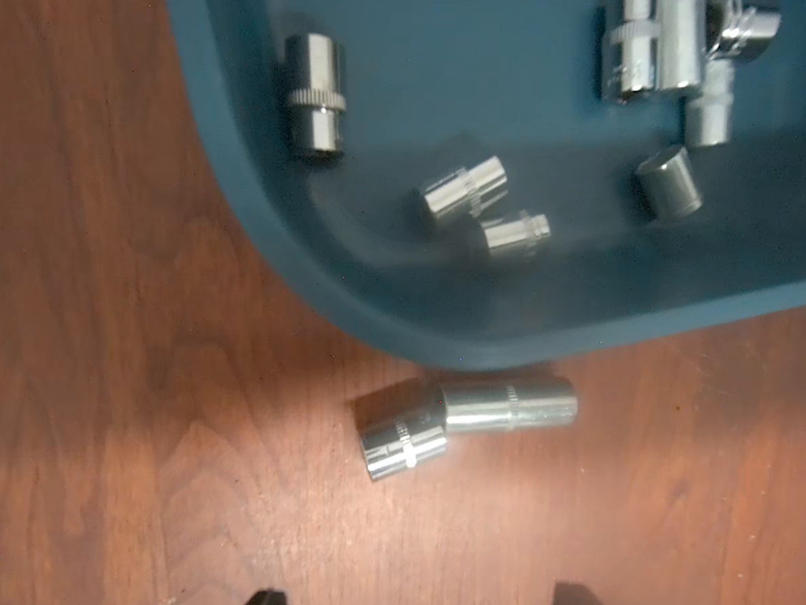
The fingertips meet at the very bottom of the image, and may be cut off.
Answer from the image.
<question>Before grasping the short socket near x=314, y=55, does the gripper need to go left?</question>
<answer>Yes.</answer>
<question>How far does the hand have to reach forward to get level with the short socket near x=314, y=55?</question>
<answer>0.073 metres.</answer>
